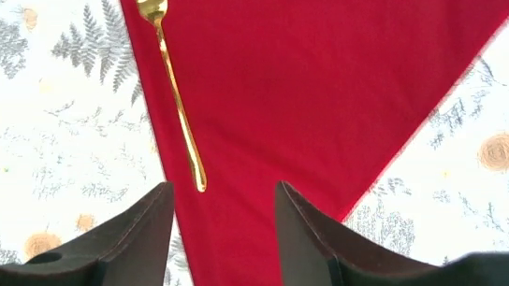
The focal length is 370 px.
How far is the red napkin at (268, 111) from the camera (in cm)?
32.0
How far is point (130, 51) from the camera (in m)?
0.313
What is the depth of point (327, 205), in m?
0.346
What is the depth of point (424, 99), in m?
0.320
